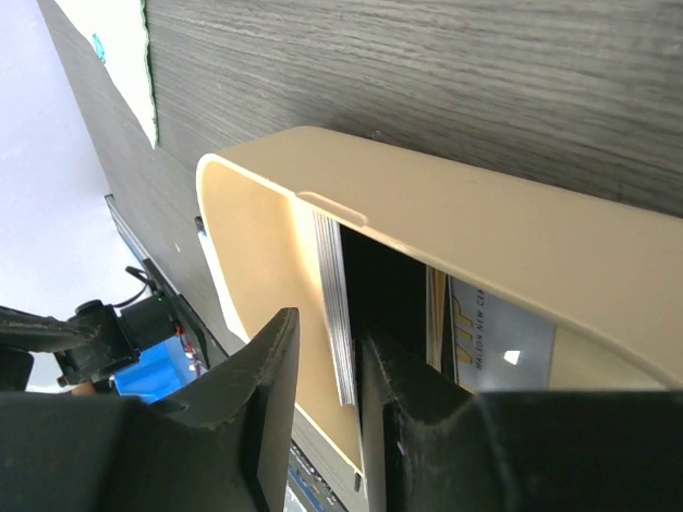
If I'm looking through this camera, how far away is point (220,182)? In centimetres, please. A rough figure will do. 17 cm
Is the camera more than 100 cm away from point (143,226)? no
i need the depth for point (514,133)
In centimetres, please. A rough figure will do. 11 cm
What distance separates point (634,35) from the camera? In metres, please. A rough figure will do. 0.08 m
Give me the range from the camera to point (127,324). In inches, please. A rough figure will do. 23 in
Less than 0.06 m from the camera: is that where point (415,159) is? no
